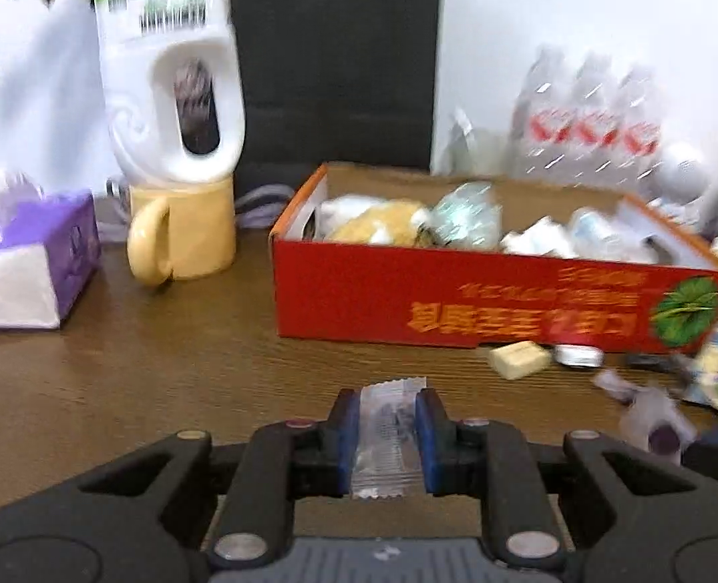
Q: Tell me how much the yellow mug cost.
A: Can't tell from the photo
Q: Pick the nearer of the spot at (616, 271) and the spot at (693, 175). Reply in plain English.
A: Of the spot at (616, 271) and the spot at (693, 175), the camera is closer to the spot at (616, 271).
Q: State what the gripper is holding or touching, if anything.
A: It is holding a small, clear plastic packet with crimped ends between its fingers.
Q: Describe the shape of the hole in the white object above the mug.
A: A tall, rounded oval
